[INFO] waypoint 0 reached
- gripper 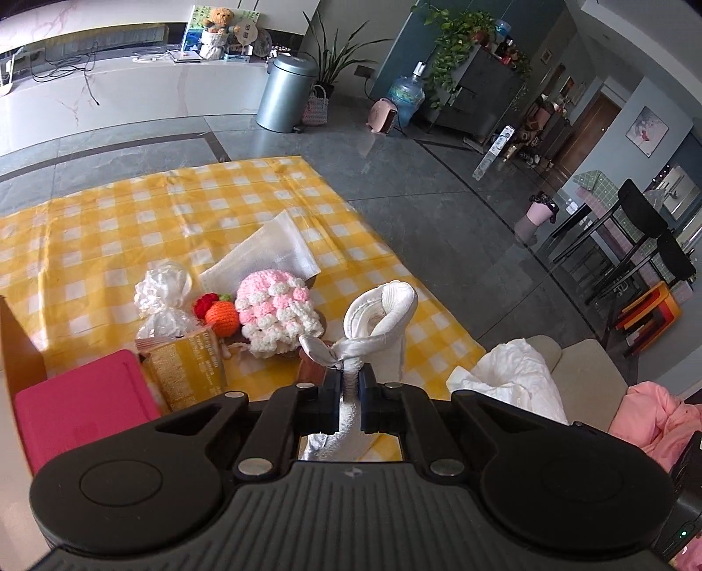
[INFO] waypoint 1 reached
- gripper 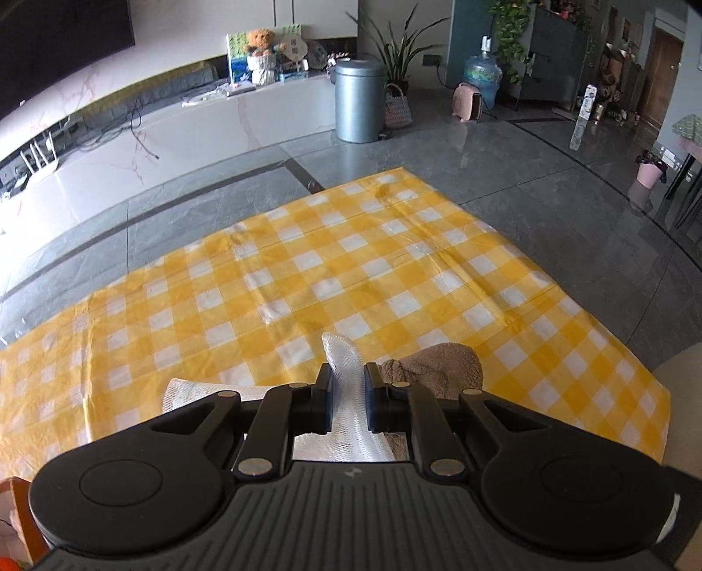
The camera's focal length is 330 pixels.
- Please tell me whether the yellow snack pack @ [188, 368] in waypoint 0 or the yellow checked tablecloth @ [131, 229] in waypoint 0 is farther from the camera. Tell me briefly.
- the yellow checked tablecloth
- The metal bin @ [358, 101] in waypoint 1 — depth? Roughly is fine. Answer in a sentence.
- It's roughly 1340 millimeters from the lens.
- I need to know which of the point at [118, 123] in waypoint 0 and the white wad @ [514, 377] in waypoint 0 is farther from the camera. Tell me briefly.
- The point at [118, 123] in waypoint 0, I'd say.
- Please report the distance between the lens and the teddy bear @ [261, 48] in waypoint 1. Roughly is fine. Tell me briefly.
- 1202 millimeters, roughly.
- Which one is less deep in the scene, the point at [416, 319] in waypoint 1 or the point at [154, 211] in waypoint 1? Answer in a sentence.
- The point at [416, 319] in waypoint 1 is closest.
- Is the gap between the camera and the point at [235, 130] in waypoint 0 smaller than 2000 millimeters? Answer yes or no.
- Yes
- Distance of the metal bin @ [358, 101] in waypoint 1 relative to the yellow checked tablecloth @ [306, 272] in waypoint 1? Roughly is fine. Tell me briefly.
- Somewhere around 1303 millimeters.
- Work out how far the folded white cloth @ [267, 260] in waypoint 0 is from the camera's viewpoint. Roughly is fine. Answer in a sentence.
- I'd estimate 380 millimeters.
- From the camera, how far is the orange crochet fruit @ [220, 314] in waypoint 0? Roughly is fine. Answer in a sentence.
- The depth is 330 millimeters.
